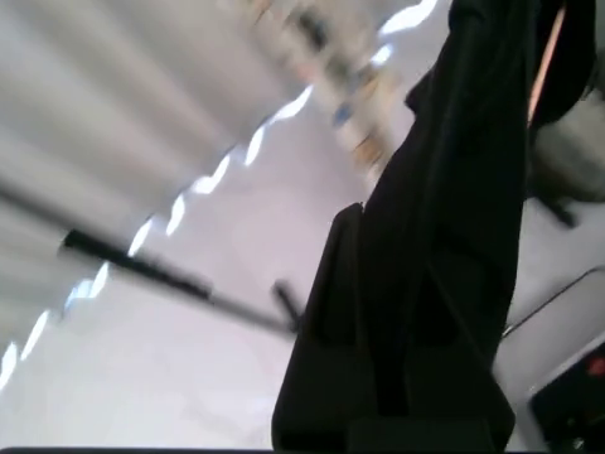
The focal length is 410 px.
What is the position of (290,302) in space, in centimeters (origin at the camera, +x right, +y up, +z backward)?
(-2.9, -21.1, -115.9)

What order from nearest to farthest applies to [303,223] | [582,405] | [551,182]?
[582,405], [551,182], [303,223]

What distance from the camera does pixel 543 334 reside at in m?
0.70

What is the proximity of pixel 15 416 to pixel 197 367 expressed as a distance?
0.65m

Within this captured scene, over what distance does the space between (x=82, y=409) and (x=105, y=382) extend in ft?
0.32

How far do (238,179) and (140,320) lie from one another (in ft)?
1.75

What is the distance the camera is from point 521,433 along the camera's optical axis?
2.188 feet

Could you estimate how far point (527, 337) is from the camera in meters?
0.71

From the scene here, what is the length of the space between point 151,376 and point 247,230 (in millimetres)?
504

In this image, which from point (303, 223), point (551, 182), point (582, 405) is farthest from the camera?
point (303, 223)

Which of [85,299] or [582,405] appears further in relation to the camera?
[85,299]

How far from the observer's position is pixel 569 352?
67.5cm

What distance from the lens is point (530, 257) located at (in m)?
0.97

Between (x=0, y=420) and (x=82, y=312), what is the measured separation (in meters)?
0.41

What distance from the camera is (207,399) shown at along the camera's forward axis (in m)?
1.12

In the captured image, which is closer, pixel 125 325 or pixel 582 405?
pixel 582 405

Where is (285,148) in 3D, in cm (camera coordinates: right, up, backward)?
(-5.0, 25.5, -134.6)

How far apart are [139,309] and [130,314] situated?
3.4 cm

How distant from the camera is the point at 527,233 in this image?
989 millimetres

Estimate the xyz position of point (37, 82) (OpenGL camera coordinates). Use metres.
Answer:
(-0.546, 0.299, -0.890)

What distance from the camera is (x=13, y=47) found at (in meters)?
0.83

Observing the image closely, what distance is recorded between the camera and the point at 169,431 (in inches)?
44.23
